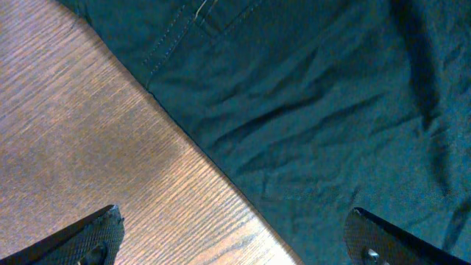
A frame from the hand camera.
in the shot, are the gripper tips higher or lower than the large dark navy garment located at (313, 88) In the shot, the gripper tips appear lower than the large dark navy garment located at (313, 88).
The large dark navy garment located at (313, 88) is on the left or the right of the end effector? That's right.
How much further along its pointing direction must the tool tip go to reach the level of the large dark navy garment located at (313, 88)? About 13.1 centimeters along the axis.
